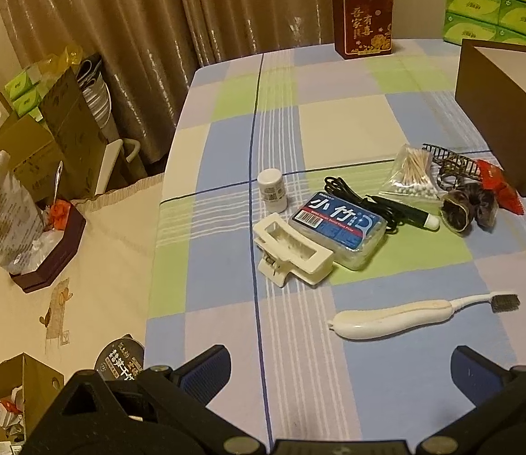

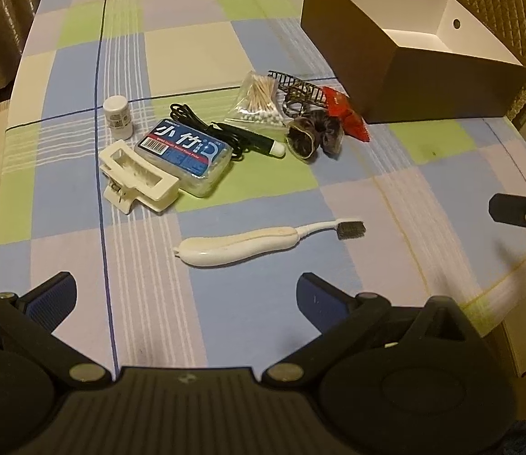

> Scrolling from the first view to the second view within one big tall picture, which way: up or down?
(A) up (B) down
(B)
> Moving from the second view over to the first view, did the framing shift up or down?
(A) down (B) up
(B)
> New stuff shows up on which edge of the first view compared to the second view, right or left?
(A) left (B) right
(A)
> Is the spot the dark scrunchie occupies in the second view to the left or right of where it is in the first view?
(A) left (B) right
(A)
